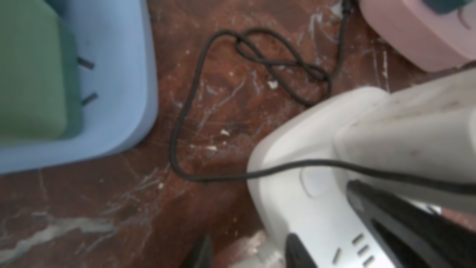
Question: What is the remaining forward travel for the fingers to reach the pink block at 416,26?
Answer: 83 mm

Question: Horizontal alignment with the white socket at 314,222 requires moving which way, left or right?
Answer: Right

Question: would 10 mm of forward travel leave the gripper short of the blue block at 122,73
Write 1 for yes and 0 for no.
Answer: 1

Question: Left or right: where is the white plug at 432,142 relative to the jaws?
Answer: Right

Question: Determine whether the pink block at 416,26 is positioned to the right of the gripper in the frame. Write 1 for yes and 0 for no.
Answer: 1

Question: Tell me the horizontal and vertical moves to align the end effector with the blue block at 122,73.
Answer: 50 mm left and 69 mm up

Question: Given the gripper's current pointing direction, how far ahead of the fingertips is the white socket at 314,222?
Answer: 9 mm

